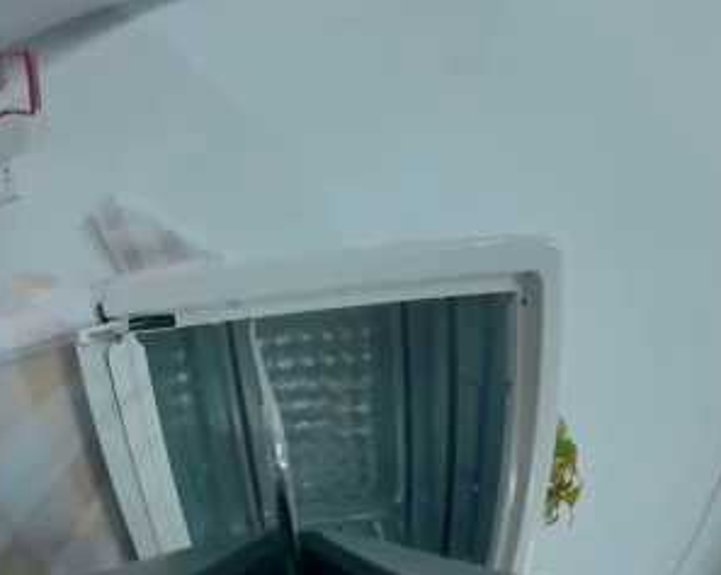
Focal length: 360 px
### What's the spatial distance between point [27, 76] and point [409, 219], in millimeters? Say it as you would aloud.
six hundred fifty-two millimetres

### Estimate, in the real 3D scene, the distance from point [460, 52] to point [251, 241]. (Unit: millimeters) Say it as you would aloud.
four hundred sixty millimetres

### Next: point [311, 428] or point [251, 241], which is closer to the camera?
point [311, 428]

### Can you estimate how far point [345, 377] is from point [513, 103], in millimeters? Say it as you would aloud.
five hundred twenty-nine millimetres

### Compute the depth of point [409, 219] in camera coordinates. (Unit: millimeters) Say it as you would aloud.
five hundred ninety millimetres

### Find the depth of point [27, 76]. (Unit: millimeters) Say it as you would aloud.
four hundred four millimetres

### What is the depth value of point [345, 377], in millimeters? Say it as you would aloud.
four hundred thirty-six millimetres

